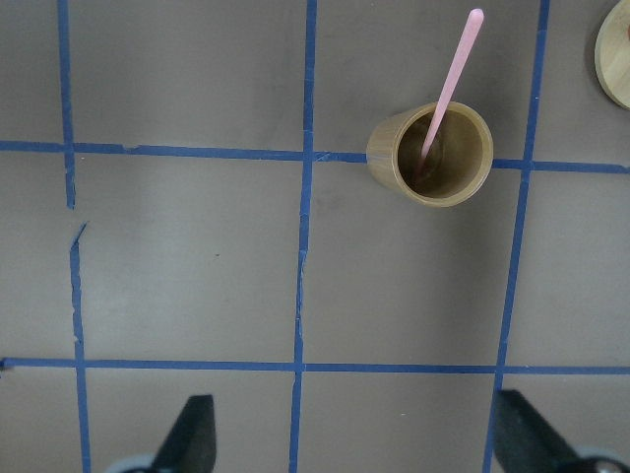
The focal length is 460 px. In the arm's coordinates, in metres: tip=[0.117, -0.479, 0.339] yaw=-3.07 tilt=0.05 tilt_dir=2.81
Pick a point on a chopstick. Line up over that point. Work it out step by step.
Chopstick: pixel (448, 83)
Spot straight below the gripper: (314, 248)
Offset right in the image ≈ 0.092 m
Offset up in the image ≈ 0.142 m
Image right, in the arm's axes = (cos(yaw), sin(yaw)) = (cos(-3.07), sin(-3.07)) = (-0.997, -0.072)
Image up, in the arm's axes = (-sin(yaw), cos(yaw)) = (0.072, -0.997)
Move = offset right * image right + offset up * image up = 0.092 * (-0.997, -0.072) + 0.142 * (0.072, -0.997) = (-0.082, -0.148) m
Target = tip + move = (0.117, -0.479) + (-0.082, -0.148) = (0.035, -0.627) m
Length of the move = sqrt((-0.082)^2 + (-0.148)^2) = 0.169 m
Lined up before moving (within 0.02 m)? 0.169 >= 0.02, so no
